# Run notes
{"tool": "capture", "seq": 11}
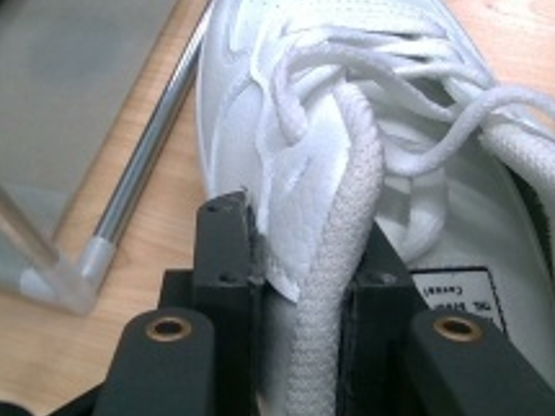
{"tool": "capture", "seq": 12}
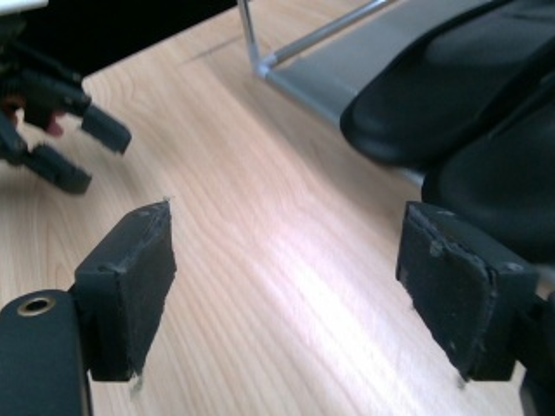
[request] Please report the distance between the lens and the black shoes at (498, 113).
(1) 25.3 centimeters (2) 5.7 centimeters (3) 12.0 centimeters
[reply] 1
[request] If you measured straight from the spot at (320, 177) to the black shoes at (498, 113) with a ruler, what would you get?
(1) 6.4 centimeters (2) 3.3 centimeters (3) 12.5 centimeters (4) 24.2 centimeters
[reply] 3
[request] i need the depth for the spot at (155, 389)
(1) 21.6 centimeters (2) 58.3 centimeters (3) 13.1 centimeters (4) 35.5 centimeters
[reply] 1
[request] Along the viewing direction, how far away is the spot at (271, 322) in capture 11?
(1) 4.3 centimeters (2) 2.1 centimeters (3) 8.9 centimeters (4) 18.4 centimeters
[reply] 3
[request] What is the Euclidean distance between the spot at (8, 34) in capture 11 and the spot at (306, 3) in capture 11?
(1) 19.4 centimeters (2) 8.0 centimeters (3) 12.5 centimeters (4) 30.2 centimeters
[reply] 1
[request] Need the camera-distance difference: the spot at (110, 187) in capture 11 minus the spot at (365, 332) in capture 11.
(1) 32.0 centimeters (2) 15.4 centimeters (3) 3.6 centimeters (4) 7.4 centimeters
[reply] 2
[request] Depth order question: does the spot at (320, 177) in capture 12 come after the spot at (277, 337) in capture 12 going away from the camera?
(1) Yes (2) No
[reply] 1
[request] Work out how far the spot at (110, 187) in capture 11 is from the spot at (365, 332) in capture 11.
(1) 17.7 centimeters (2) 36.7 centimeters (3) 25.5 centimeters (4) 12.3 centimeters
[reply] 1
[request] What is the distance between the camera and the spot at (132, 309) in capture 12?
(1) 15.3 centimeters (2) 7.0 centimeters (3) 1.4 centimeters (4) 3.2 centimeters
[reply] 2
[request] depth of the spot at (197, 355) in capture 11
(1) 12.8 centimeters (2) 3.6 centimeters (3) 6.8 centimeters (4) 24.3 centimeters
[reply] 3
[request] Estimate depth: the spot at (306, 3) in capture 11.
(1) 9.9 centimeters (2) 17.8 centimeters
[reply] 2
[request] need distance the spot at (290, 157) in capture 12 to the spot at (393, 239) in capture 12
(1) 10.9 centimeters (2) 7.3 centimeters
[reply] 1
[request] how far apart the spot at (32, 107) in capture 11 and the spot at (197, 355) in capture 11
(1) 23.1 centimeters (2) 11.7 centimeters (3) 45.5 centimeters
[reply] 1
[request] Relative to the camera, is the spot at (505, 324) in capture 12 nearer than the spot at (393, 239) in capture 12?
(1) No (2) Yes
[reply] 2
